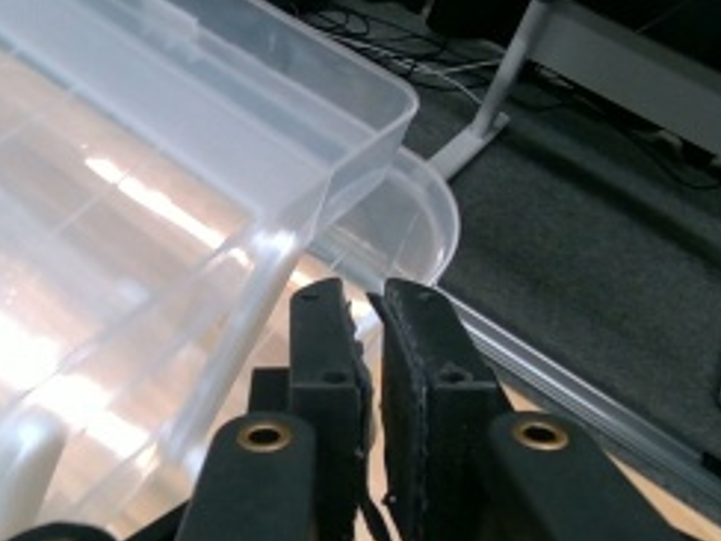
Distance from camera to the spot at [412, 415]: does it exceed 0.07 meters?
Yes
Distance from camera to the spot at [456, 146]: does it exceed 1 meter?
Yes
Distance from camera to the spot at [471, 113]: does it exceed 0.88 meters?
Yes
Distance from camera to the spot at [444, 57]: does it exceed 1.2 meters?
Yes
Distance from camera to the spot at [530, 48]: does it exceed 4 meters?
No
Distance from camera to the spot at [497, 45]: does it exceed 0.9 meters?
Yes
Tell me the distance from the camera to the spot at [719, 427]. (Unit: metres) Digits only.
1.28
